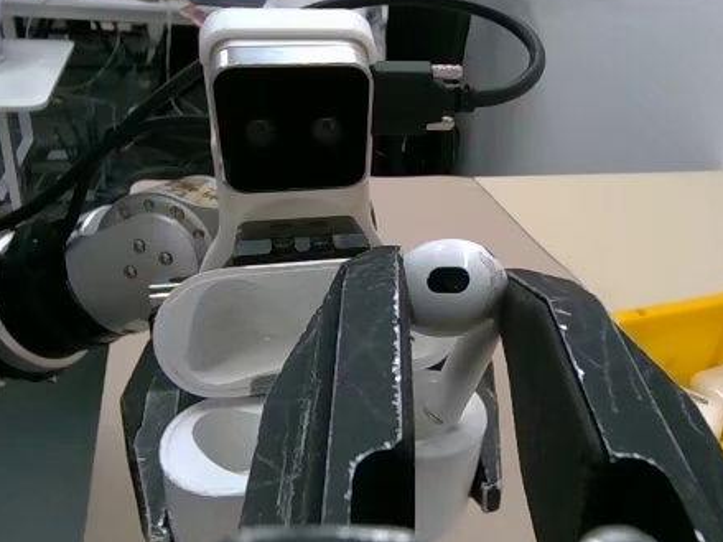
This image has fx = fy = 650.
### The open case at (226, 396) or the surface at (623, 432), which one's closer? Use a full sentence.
Between the surface at (623, 432) and the open case at (226, 396), the one closer to the camera is the surface at (623, 432).

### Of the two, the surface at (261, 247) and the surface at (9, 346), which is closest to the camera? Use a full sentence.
Of the surface at (9, 346) and the surface at (261, 247), the one nearer the lens is the surface at (261, 247).

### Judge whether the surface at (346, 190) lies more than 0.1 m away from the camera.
Yep

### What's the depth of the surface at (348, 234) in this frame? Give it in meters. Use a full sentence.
The surface at (348, 234) is at a depth of 0.180 m.

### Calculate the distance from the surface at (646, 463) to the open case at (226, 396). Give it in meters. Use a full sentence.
The 3D distance between the surface at (646, 463) and the open case at (226, 396) comes to 0.096 m.

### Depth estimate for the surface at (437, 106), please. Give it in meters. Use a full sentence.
The estimated depth of the surface at (437, 106) from the camera is 0.183 m.

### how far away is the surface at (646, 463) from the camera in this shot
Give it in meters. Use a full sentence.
The range from the camera to the surface at (646, 463) is 0.059 m.

